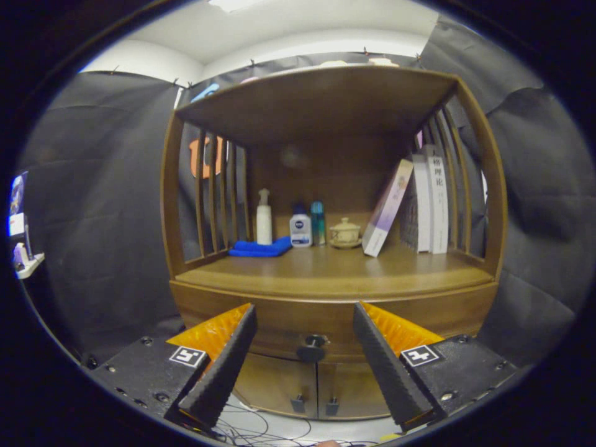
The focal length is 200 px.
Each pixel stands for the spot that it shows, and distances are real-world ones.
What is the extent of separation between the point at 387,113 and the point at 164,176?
48.3cm

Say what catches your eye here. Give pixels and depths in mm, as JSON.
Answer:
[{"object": "drawer", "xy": [315, 323], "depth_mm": 224}, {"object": "small white bottle", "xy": [300, 230], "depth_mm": 548}, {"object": "blue cloth", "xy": [261, 248], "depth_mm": 469}, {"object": "wooden cabinet", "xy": [334, 298], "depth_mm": 231}, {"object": "white pump bottle", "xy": [264, 220], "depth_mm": 564}, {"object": "countertop", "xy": [334, 267], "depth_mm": 356}]

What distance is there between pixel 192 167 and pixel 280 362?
1.146 m

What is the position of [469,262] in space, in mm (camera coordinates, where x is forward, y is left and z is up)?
(240, -291, -76)

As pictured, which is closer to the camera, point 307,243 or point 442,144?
point 442,144

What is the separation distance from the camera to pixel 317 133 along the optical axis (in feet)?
1.650

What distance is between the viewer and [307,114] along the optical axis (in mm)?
384

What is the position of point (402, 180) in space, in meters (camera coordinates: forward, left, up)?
(0.357, -0.210, 0.100)

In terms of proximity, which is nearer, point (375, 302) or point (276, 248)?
point (375, 302)

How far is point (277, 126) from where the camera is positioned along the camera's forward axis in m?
0.448

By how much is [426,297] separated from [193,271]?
1.292 ft

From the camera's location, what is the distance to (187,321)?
28.6 cm

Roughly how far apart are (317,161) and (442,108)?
1.271ft

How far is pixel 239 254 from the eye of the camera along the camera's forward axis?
18.35 inches

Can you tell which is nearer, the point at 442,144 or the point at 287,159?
the point at 442,144

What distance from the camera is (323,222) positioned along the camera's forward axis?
1.788ft

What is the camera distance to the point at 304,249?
51.9cm

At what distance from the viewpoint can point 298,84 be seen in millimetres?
260
